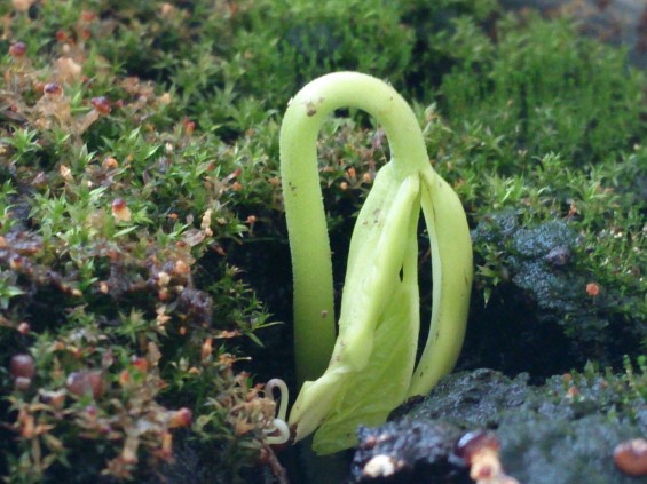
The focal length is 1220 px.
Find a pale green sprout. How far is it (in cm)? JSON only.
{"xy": [370, 268], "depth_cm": 11.9}
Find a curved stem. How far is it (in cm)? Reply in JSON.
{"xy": [312, 196], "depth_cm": 12.2}
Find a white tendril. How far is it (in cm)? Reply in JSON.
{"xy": [281, 415], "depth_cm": 11.8}
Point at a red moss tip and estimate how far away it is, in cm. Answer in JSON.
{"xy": [476, 444], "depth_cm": 10.3}
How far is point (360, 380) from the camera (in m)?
0.121
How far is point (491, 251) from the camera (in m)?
0.127
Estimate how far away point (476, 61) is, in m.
0.165
